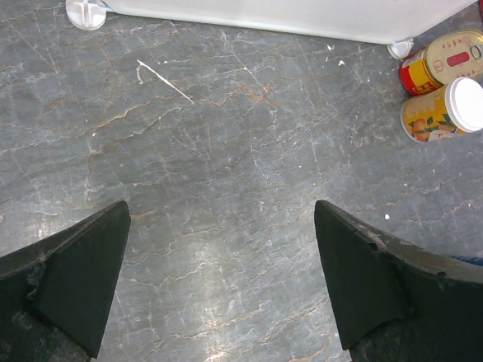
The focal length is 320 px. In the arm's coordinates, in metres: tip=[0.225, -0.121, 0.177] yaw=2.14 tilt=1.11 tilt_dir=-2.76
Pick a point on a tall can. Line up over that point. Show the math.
Tall can: at (446, 113)
Where the gripper would land: (159, 221)
Error right in the picture ≈ 0.317 m
Error up in the picture ≈ 0.122 m
Picture right, in the arm's axes = (cos(yaw), sin(yaw)) = (cos(2.14), sin(2.14)) = (-0.539, 0.842)
Picture up, in the arm's axes = (-sin(yaw), cos(yaw)) = (-0.842, -0.539)
Move = error right · picture right + error up · picture up = 0.317 · (-0.539, 0.842) + 0.122 · (-0.842, -0.539) = (-0.274, 0.201) m
Target = tip + move = (0.225, -0.121) + (-0.274, 0.201) = (-0.049, 0.080) m
Length of the move = √((-0.274)² + 0.201²) = 0.340 m
Lined up before the move (within 0.02 m)? 0.340 ≥ 0.02, so no
